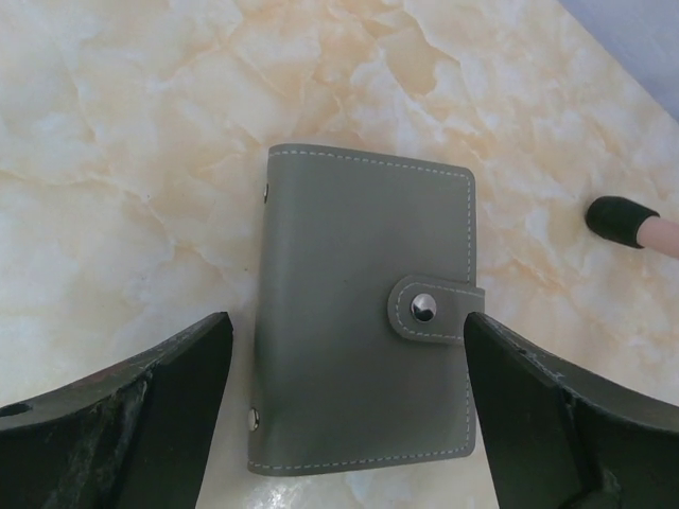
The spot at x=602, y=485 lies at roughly 7 cm from the camera.
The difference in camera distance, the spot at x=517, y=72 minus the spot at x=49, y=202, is 6 cm.
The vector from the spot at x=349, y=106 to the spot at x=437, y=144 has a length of 4 cm.
